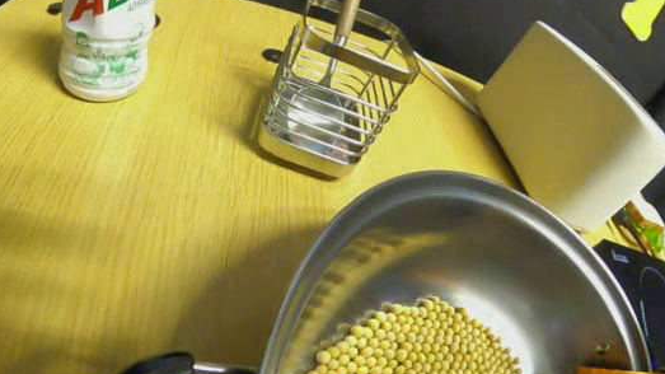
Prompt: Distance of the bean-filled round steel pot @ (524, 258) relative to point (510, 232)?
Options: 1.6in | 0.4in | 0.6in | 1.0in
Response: 1.0in

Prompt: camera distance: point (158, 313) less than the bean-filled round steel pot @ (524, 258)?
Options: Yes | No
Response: Yes

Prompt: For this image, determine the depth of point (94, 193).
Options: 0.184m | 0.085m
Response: 0.184m

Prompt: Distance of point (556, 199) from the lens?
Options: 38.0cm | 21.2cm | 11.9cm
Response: 38.0cm

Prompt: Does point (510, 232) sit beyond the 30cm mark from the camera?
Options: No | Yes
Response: No

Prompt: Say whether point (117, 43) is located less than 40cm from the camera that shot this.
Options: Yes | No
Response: Yes

